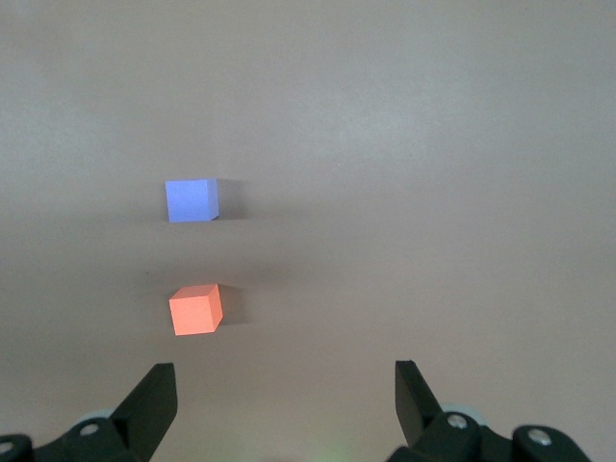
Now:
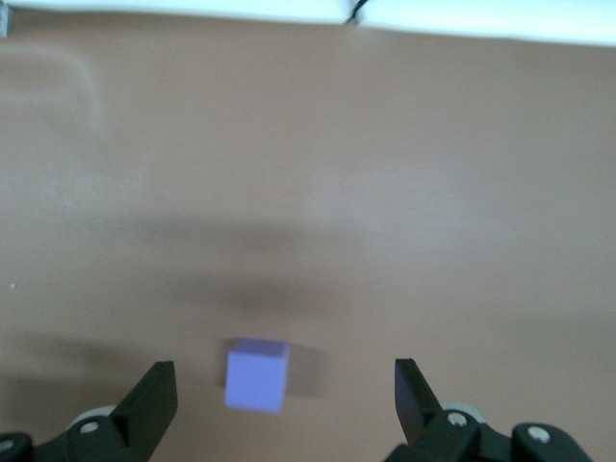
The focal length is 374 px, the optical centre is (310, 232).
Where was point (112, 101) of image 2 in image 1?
out of view
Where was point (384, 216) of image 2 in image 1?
[282, 62]
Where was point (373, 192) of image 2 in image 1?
[271, 43]
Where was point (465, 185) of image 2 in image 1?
[344, 27]
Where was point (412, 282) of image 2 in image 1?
[311, 115]
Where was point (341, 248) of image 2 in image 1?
[251, 94]
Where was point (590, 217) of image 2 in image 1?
[445, 43]
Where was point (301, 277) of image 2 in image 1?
[223, 123]
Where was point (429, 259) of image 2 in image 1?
[322, 94]
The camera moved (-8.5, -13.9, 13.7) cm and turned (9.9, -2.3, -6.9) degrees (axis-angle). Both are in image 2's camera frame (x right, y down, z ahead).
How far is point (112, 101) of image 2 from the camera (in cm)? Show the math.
Match in image 1: out of view, so can't triangulate
Estimated depth ≈ 47.9 cm
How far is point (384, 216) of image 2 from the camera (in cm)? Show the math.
Match in image 1: (282, 62)
Lens distortion: small
Without the rotation = (282, 62) rotated by (-9.9, 2.3, 6.9) degrees = (314, 134)
Parallax in y = 134 − 216 = -82 px
Pixels from centre = 134 − 232 = -98 px
Depth = (focal length × move down − pixels from centre × move ahead) / parallax = (374 × (-13.9) − (-98) × 13.7) / (-82) = (-5198.6 − (-1342.6)) / (-82) = -3856 / (-82) = 47.0 cm
